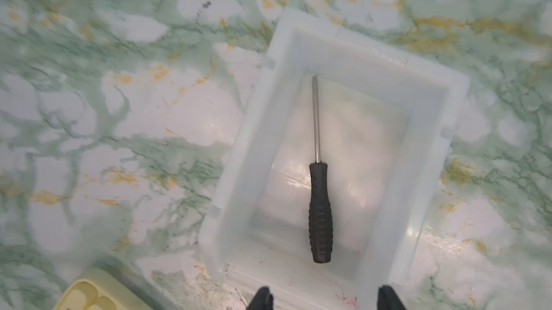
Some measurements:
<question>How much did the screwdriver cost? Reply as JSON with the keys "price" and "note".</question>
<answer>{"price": null, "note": "I can't tell the price from the photo."}</answer>
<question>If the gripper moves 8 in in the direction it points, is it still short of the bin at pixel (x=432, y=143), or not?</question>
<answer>no</answer>
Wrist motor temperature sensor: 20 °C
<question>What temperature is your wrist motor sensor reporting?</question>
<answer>My wrist motor temperature sensor is reporting 20 °C.</answer>
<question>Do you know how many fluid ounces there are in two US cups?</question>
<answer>There are 16 US fluid ounces in two US cups.</answer>
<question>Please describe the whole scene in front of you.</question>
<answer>I'm looking down at a white plastic container with a black-handled screwdriver lying inside it. It sits on a marble-patterned surface with green, white and yellowish tones. Part of a pale yellow object with rounded compartments shows in the bottom left corner, and dark gripper tips are visible at the bottom edge.</answer>
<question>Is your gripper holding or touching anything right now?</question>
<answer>No, my gripper's fingers are open and don't appear to be holding anything.</answer>
